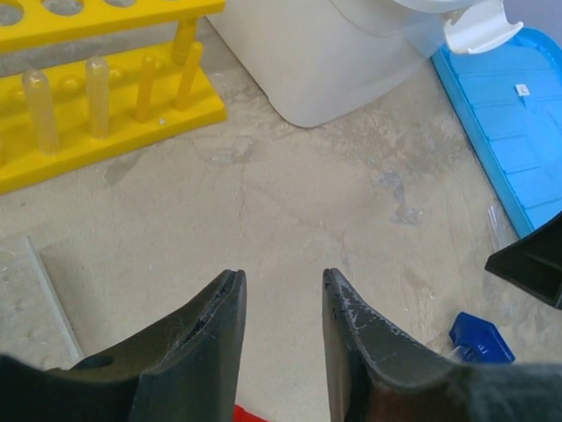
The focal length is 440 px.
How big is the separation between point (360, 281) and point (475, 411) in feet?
1.08

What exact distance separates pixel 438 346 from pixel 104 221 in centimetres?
27.7

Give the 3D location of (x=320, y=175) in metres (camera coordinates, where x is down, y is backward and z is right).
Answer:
(-0.031, -0.380, 0.035)

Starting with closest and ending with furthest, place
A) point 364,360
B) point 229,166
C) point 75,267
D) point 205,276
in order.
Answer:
1. point 364,360
2. point 75,267
3. point 205,276
4. point 229,166

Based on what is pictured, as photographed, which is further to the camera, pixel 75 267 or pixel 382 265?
pixel 382 265

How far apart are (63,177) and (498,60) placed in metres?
0.51

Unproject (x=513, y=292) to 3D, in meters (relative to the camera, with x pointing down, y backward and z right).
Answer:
(0.079, -0.405, 0.224)

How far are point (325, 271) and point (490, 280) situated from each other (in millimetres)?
306

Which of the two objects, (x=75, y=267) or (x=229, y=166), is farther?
(x=229, y=166)

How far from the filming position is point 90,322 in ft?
0.91

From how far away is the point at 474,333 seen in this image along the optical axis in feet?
1.08

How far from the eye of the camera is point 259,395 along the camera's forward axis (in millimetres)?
294

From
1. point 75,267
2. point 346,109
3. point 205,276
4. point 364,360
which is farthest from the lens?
point 346,109

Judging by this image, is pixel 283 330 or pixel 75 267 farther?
pixel 283 330

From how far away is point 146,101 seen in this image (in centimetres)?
30.4

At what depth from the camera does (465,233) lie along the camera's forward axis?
1.351 feet

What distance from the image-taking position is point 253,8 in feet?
1.10

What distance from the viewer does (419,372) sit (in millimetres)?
67

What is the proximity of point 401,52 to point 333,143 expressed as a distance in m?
0.10

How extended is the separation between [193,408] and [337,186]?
31.6 cm

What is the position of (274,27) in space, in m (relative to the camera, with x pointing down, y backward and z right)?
(-0.137, -0.326, -0.005)

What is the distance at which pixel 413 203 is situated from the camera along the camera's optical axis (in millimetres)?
404

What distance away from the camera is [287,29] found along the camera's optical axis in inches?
12.46
